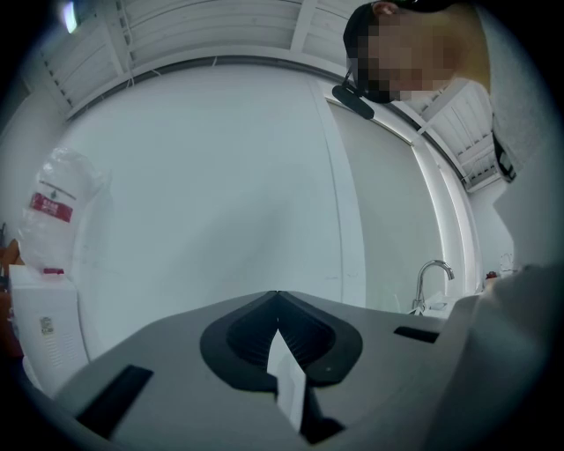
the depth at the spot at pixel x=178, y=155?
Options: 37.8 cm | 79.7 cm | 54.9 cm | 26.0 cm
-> 37.8 cm
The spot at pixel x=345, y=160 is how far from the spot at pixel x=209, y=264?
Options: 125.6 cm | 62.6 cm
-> 62.6 cm
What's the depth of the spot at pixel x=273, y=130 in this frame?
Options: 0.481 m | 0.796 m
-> 0.481 m
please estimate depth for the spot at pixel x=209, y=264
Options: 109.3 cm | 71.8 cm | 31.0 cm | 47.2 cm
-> 31.0 cm
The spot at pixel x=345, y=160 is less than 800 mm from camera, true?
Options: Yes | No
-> Yes
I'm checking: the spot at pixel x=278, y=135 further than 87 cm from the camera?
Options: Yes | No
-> No
